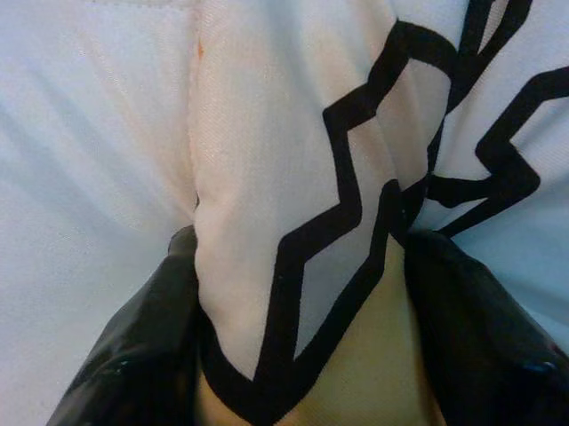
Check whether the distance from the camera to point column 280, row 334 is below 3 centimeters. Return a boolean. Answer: False
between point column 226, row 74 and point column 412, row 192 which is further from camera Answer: Point column 412, row 192.
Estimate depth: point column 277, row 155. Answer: 6.3 centimeters.
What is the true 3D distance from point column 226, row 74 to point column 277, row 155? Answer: 1.6 centimeters.
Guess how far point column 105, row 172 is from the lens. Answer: 9.5 centimeters.
